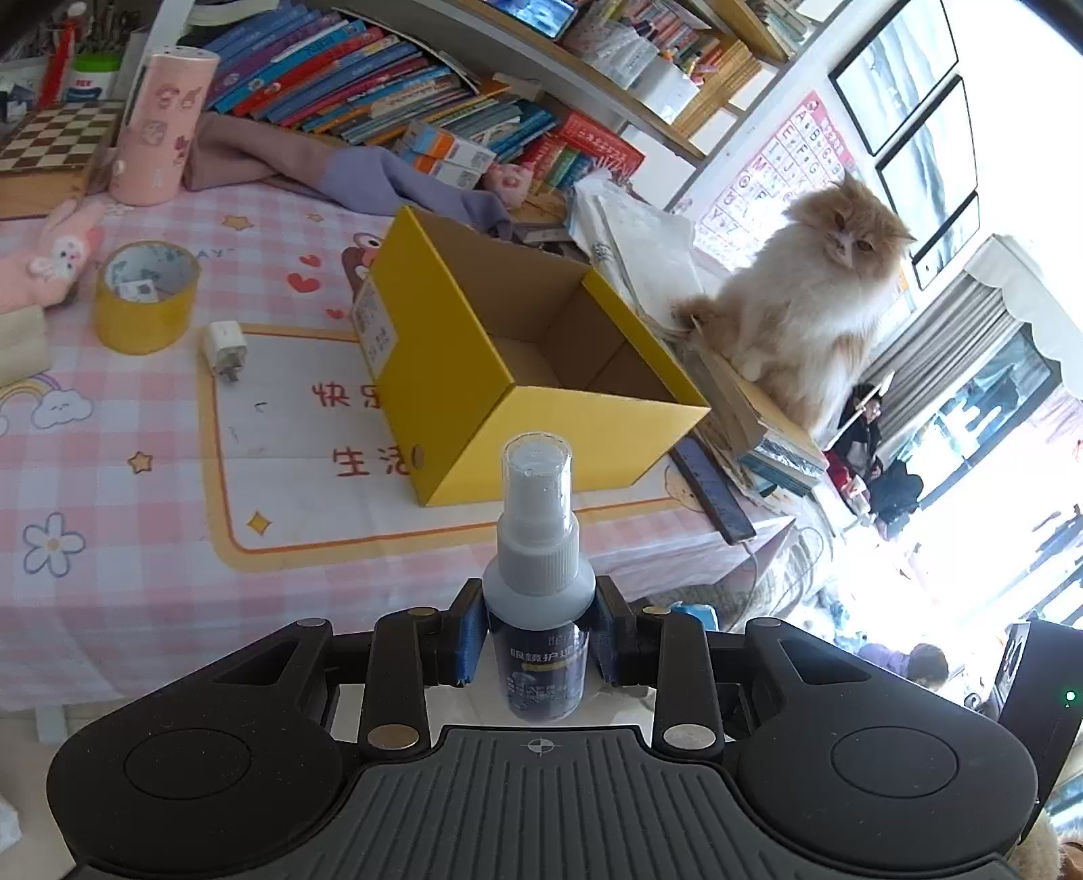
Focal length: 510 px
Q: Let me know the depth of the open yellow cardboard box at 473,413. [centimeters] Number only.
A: 29.2
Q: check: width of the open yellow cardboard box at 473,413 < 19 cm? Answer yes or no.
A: No
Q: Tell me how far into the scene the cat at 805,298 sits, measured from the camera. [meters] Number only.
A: 0.550
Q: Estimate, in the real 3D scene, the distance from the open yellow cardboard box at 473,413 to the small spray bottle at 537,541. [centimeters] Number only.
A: 19.0
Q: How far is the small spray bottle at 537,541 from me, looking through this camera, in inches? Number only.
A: 4.4
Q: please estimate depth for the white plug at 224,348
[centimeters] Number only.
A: 28.2
